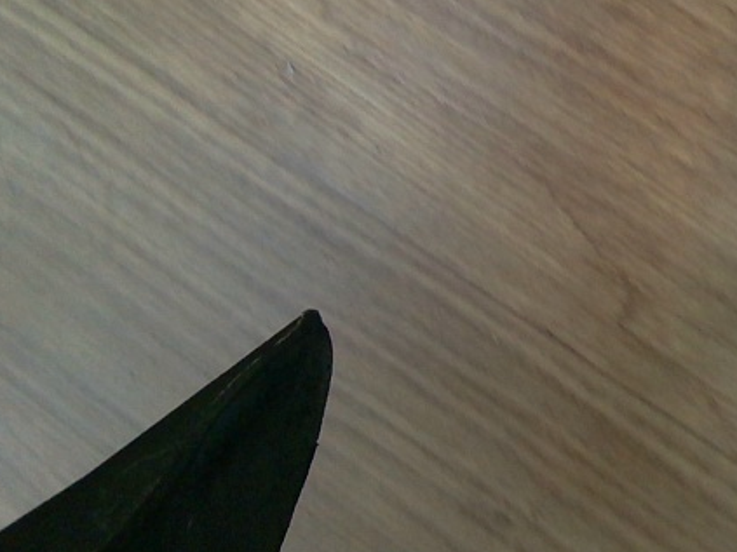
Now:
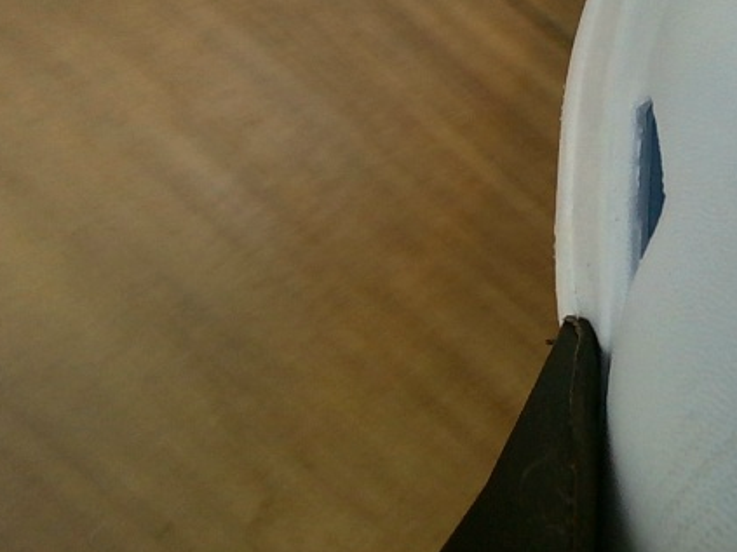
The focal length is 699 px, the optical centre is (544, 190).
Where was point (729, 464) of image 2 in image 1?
moved
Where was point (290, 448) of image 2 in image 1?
[642, 252]
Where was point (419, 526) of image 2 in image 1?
out of view
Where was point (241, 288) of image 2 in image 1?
[583, 129]
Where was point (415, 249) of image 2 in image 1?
[726, 72]
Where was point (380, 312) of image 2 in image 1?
[703, 129]
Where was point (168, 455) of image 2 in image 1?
[543, 272]
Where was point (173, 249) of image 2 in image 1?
[523, 108]
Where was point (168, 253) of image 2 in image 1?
[519, 112]
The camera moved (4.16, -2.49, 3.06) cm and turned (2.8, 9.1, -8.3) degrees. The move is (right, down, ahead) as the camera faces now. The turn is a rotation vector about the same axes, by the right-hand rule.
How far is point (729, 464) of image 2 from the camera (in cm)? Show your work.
In image 1: it moved, so can't triangulate
Depth by eye ~ 6.6 cm
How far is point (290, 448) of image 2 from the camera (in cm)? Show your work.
In image 1: (642, 252)
Lens distortion: small
Without the rotation = (642, 252) rotated by (-2.8, -9.1, 8.3) degrees = (519, 291)
Disparity in x = 519 - 290 = 229 px
Pixels from centre = 519 - 544 = -25 px
Depth = (focal length * move right - pixels from centre * move ahead) / disparity = (699 * 4.16 - (-25) * 3.06) / 229 = (2907.84 - (-76.5)) / 229 = 2984.34 / 229 = 13.0 cm
